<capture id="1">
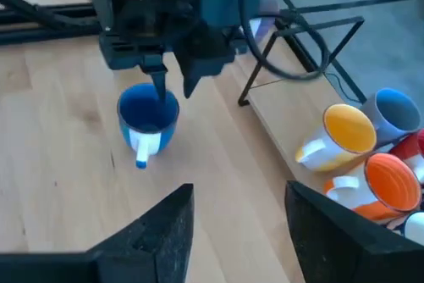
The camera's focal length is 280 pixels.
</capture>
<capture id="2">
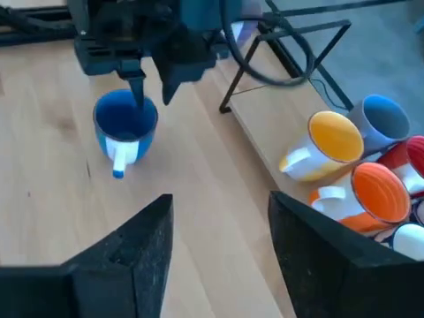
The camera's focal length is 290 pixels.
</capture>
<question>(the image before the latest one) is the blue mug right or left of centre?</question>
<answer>left</answer>
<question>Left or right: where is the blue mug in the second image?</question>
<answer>left</answer>
